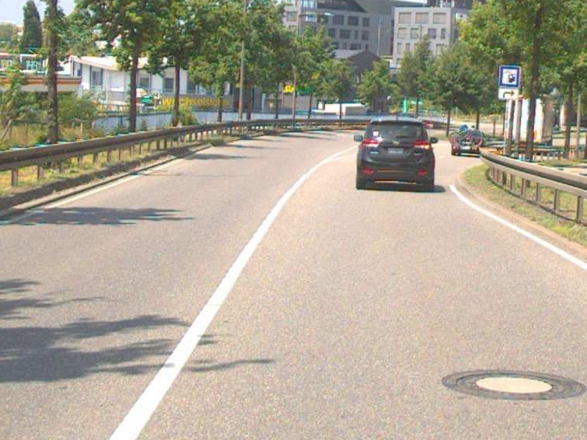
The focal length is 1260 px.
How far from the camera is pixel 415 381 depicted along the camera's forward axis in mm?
7443

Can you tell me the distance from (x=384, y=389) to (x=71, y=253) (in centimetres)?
770

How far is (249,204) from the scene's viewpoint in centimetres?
2166

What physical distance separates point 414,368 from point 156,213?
1214 centimetres

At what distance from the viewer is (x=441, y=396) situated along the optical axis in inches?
277

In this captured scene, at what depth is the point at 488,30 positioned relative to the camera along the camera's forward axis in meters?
39.0

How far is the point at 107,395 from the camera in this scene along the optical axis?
7.05m

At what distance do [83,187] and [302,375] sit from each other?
17.0m

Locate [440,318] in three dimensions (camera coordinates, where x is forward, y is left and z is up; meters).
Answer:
(9.83, -1.15, -0.73)

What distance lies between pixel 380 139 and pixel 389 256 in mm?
13463

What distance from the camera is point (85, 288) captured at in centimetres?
1124

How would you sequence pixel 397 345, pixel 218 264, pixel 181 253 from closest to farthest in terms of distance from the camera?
pixel 397 345
pixel 218 264
pixel 181 253

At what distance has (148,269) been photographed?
12749 mm

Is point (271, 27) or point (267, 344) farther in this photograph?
point (271, 27)

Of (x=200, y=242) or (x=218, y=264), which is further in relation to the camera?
(x=200, y=242)

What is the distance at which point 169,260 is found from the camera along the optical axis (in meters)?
13.5

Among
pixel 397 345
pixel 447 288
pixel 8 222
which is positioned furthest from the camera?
pixel 8 222

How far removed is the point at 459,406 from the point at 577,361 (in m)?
1.57

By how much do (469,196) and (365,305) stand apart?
16009mm

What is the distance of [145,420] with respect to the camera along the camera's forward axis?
21.6 feet

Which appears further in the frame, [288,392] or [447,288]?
[447,288]

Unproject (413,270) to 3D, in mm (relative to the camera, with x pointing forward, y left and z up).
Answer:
(12949, -1236, -491)

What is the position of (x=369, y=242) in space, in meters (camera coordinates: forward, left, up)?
(15.85, -0.96, -0.26)
